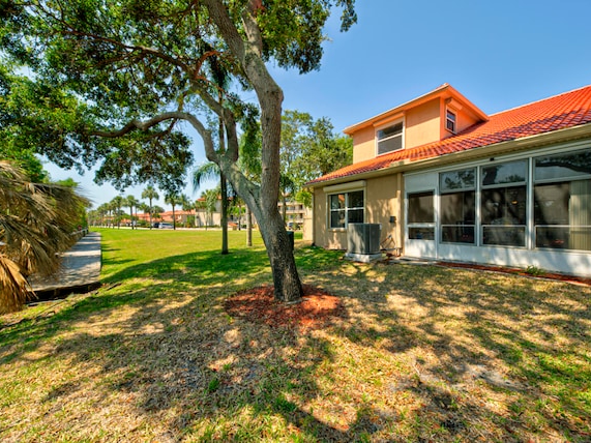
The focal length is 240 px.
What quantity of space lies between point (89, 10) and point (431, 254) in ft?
38.7

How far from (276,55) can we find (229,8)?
1.71 metres

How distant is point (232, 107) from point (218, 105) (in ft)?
12.3

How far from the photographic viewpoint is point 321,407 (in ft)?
7.39

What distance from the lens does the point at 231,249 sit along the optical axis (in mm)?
13197

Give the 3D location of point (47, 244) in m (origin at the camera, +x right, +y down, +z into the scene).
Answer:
(-3.79, 0.35, 3.55)

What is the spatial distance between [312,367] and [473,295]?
402 centimetres

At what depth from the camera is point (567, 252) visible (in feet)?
19.0

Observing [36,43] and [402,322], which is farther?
[36,43]

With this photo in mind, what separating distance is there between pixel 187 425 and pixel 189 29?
9.42 meters

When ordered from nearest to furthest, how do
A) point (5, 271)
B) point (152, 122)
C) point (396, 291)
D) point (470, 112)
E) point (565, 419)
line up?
point (565, 419), point (5, 271), point (396, 291), point (152, 122), point (470, 112)

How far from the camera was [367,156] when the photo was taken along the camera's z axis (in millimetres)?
12149

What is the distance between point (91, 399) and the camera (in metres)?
2.37

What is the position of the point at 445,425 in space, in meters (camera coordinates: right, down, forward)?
(1.22, 1.68, 2.05)

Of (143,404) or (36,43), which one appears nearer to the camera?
(143,404)

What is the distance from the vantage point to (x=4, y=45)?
236 inches

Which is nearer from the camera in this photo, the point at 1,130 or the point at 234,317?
the point at 234,317

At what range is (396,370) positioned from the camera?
2763 millimetres

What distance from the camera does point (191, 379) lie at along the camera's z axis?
2.64 m

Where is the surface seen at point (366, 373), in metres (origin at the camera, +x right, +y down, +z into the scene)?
(0.77, 1.66, 2.70)

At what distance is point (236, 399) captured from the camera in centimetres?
236

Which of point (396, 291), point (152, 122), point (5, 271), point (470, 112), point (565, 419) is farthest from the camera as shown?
point (470, 112)

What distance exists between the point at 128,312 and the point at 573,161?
10.2 metres
